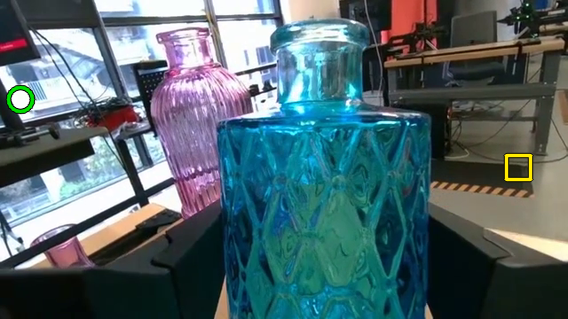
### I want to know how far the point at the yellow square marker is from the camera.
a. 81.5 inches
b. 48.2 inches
a.

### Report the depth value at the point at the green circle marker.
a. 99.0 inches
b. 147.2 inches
a.

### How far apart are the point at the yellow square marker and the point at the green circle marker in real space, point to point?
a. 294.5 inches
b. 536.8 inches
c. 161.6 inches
c.

